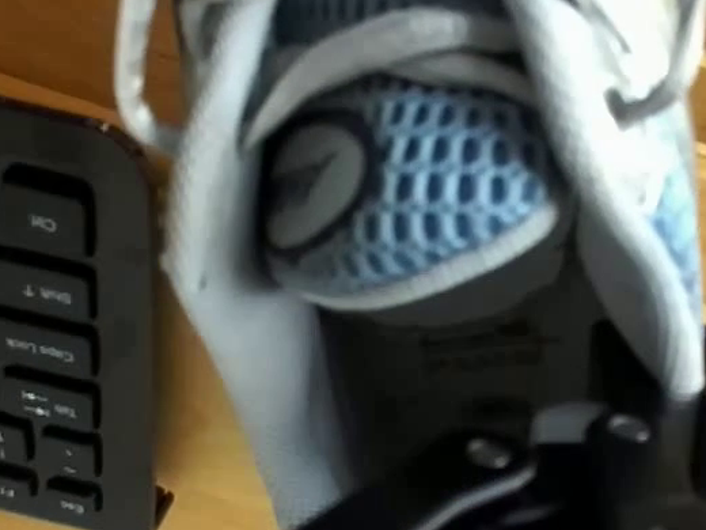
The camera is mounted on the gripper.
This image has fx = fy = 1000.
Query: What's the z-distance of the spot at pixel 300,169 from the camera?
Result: 0.134 m, roughly.
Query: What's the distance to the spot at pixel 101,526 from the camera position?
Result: Depth: 0.300 m.
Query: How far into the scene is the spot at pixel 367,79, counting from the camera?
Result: I'd say 0.130 m.
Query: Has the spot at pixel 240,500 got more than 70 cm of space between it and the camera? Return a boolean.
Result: false
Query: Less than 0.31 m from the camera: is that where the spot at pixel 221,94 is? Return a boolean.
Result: true
